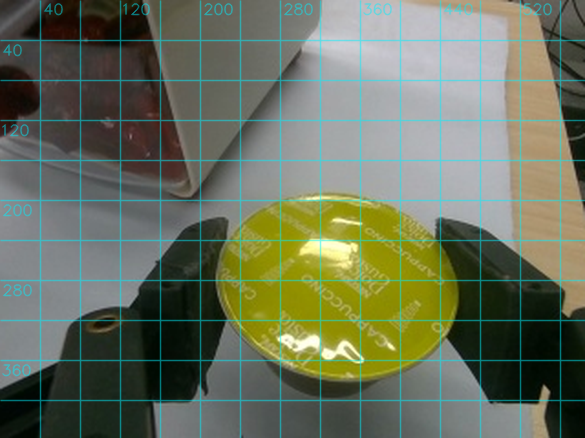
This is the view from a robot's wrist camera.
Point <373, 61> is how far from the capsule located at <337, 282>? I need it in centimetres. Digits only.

21.4

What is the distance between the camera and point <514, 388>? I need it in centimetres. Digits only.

7.3

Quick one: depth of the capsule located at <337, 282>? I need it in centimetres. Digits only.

8.5

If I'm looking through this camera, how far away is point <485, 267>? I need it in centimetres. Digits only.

7.8

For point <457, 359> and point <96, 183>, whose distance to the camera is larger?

point <96, 183>

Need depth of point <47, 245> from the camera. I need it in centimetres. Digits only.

16.5

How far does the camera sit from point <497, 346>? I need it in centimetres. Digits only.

7.3

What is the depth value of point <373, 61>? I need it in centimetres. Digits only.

25.9

